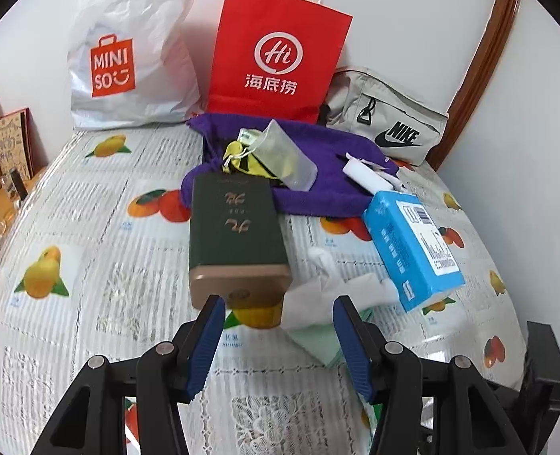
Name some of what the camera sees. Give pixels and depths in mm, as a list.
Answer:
- cluttered table (84, 320): 158 mm

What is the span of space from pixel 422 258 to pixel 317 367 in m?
0.167

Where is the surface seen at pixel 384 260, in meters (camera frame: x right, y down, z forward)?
(0.137, 0.043, 0.299)

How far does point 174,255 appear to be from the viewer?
23.3 cm

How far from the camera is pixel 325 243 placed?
30.0 centimetres

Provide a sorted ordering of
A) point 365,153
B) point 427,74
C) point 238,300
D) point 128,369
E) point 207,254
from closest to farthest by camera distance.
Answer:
point 128,369 → point 207,254 → point 238,300 → point 365,153 → point 427,74

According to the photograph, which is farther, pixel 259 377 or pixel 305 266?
pixel 305 266

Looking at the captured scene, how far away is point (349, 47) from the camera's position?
1.501 ft

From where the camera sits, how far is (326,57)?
0.370 meters

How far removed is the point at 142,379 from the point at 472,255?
54.9 centimetres

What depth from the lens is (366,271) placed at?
0.288 m

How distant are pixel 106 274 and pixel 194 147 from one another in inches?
9.69

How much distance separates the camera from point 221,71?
374 millimetres

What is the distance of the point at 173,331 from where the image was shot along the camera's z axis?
7.22 inches

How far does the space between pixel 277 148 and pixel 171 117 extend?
212 millimetres

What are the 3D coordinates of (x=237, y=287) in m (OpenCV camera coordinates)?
(-0.033, 0.046, 0.183)

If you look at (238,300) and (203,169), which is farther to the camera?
(203,169)

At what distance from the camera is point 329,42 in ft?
1.139
